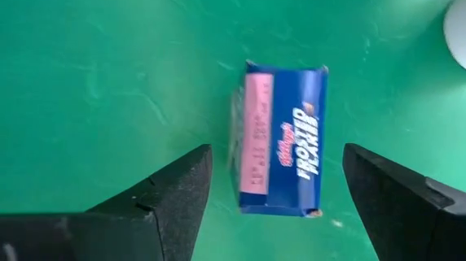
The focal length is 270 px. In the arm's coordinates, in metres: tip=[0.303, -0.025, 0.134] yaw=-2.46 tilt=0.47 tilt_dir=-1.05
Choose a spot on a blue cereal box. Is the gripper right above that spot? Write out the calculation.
Blue cereal box: pixel (280, 138)
Going straight down, the gripper lands at: (280, 157)
Gap right in the picture ~ 0.000 m
Gap up in the picture ~ 0.008 m
Picture right, in the arm's axes = (cos(yaw), sin(yaw)) = (cos(-2.46), sin(-2.46)) = (-0.777, -0.630)
Picture up, in the arm's axes = (-sin(yaw), cos(yaw)) = (0.630, -0.777)
Move = gap right * picture right + gap up * picture up = 0.000 * (-0.777, -0.630) + 0.008 * (0.630, -0.777) = (0.005, -0.006) m
Target = tip + move = (0.303, -0.025) + (0.005, -0.006) = (0.308, -0.031) m
Length of the move = sqrt(0.005**2 + (-0.006)**2) = 0.008 m
Lined up (within 0.02 m)? 0.008 < 0.02, so yes
